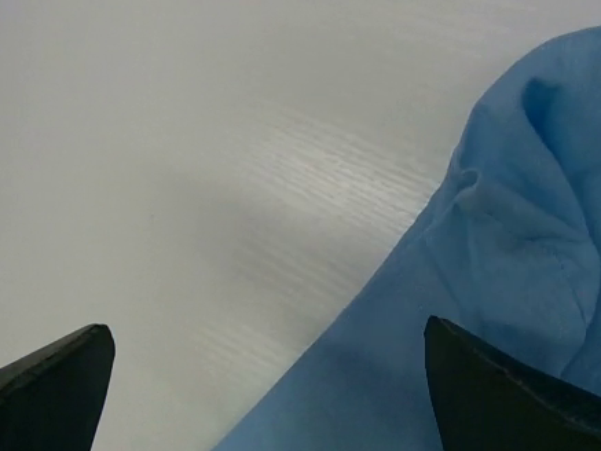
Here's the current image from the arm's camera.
1. How far does pixel x=281, y=62 lie from the point of view of this shot in centimeters?
Approx. 20.1 centimeters.
2. Is it the case that pixel x=212, y=157 is closer to the camera than pixel x=559, y=160?
No.
3. For the log: distance between pixel x=50, y=213 and pixel x=559, y=160 in centimeters?
Approx. 22.0 centimeters.
4. Estimate the distance from the camera to pixel x=208, y=381. (Unit: centimeters)
Approx. 21.1 centimeters.
5. From the camera's viewpoint, is pixel x=285, y=360 closer in than pixel x=50, y=213?
Yes.
6. Compute the norm of the vector from pixel x=285, y=360 to pixel x=212, y=157. (Unit: centimeters)
Approx. 8.3 centimeters.
7. From the viewpoint of this shot, is pixel x=325, y=260 under 8 centimeters away?
No.
8. If you stretched a string from pixel x=281, y=62 straight to pixel x=325, y=260, how long would it be in centimeters?
Approx. 7.4 centimeters.
